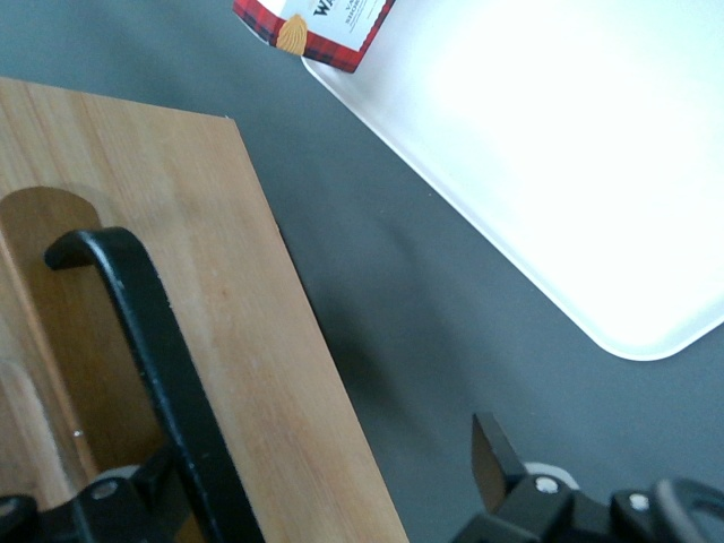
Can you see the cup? No
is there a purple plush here No
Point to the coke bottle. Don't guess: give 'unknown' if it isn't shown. unknown
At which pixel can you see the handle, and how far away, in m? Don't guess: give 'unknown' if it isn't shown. (x=141, y=328), 0.111 m
